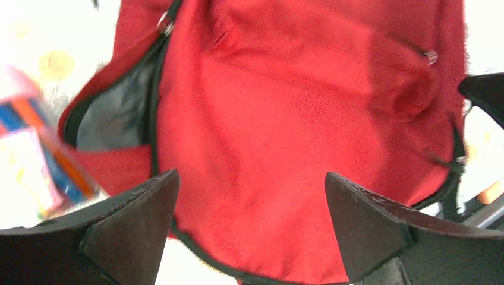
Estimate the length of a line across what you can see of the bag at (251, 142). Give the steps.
Real span ≈ 34.4 cm
Endpoints: (66, 142), (461, 142)
Span in pixels = 461 - 66 = 395 px
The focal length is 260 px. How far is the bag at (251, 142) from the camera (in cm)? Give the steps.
Depth = focal length * real span / span in pixels = 260 * 34.4 / 395 = 22.6 cm
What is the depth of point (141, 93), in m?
0.209
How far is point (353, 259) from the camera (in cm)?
10.7
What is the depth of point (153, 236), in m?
0.113
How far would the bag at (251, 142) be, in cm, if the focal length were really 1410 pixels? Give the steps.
Depth = focal length * real span / span in pixels = 1410 * 34.4 / 395 = 122.8 cm
